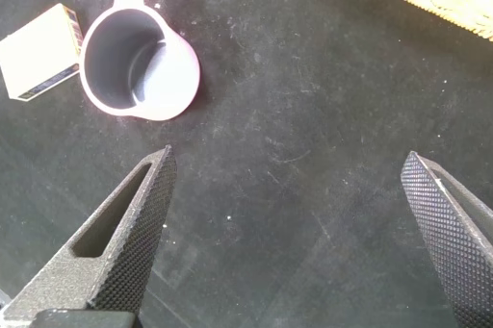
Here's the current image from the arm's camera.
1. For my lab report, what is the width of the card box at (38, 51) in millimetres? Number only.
67
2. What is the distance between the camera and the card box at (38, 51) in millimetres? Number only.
316
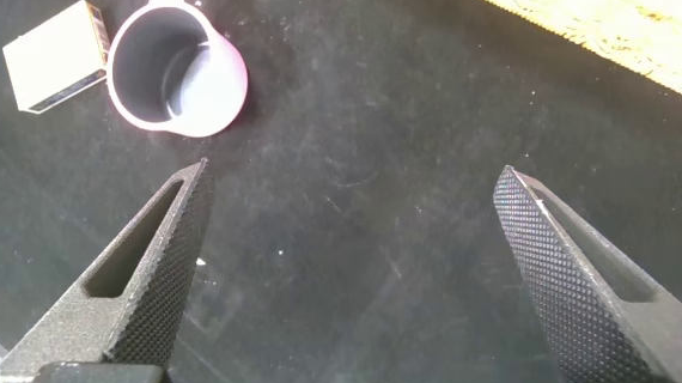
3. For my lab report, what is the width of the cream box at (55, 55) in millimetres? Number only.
66
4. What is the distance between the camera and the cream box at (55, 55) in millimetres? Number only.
332
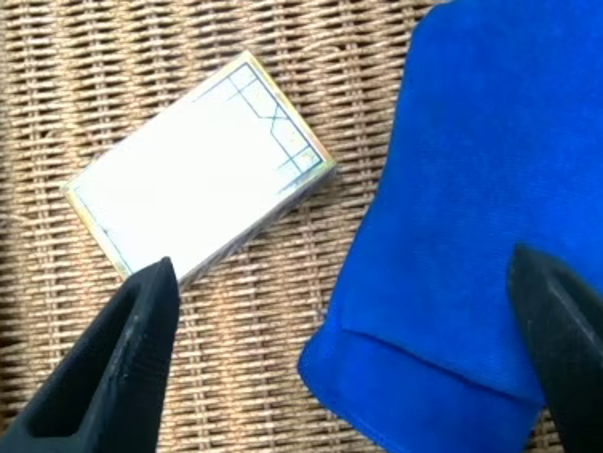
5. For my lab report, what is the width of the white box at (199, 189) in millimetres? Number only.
64
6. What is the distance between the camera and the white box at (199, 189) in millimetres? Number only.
212
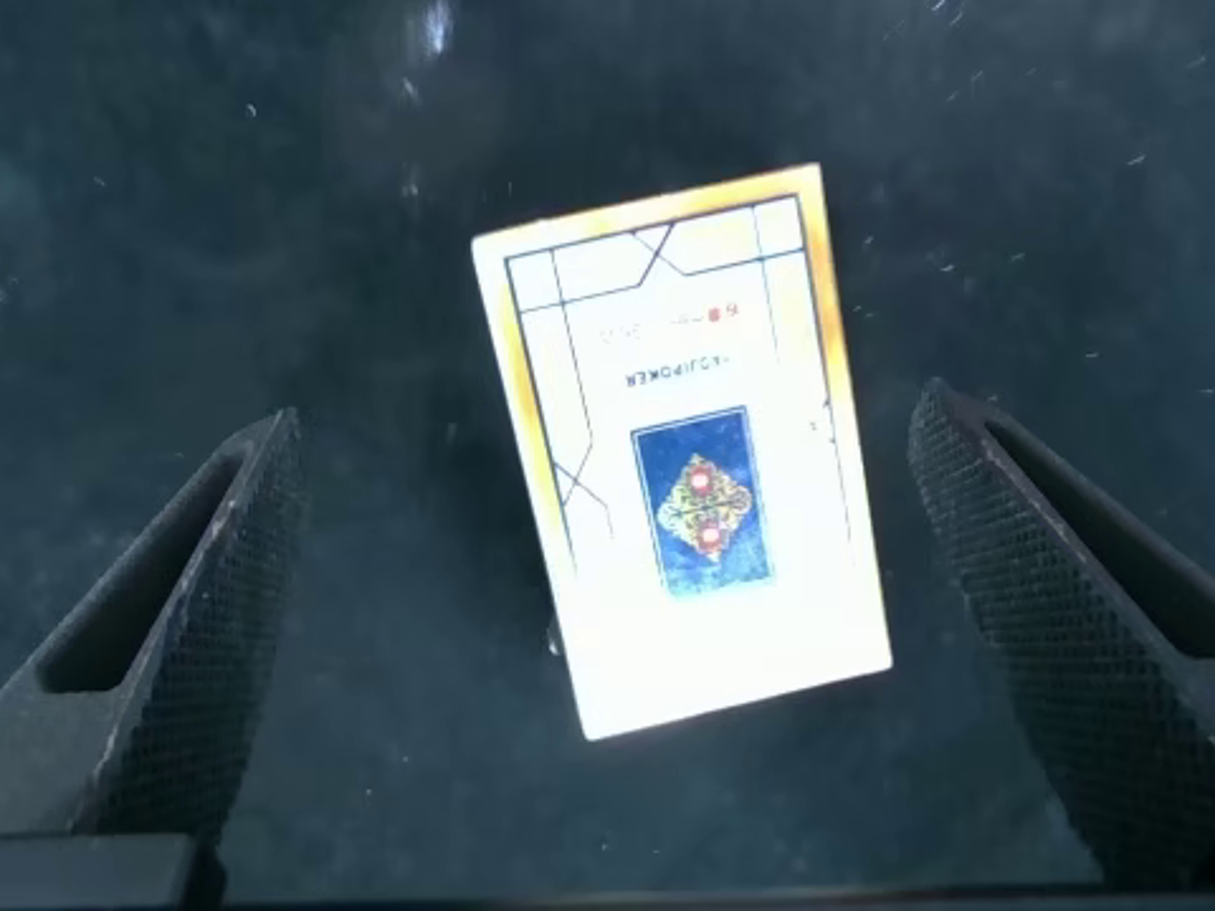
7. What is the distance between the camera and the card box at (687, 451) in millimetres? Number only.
143
